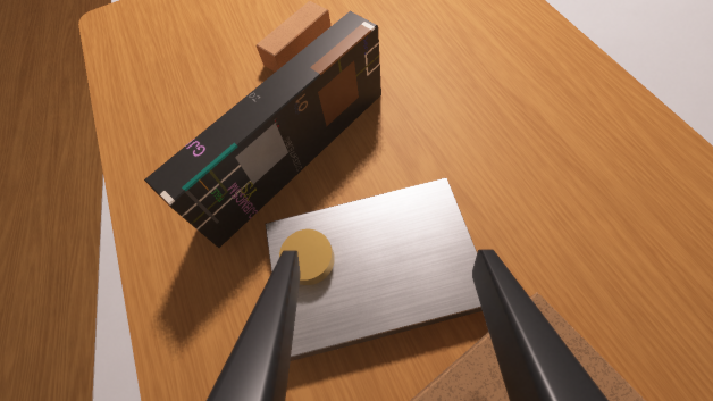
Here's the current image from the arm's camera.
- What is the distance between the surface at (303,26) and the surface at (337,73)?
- 100 mm
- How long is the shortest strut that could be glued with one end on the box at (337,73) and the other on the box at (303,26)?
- 55 mm
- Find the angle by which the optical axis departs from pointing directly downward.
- 27°
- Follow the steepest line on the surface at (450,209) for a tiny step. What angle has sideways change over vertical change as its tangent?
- 90°
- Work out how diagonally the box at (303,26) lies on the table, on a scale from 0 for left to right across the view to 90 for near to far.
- 50°
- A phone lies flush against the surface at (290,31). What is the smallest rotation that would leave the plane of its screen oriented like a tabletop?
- 1°
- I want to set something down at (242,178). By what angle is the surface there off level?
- 90°
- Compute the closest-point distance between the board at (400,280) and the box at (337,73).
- 19 mm
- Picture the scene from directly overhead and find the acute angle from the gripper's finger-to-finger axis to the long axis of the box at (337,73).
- 47°
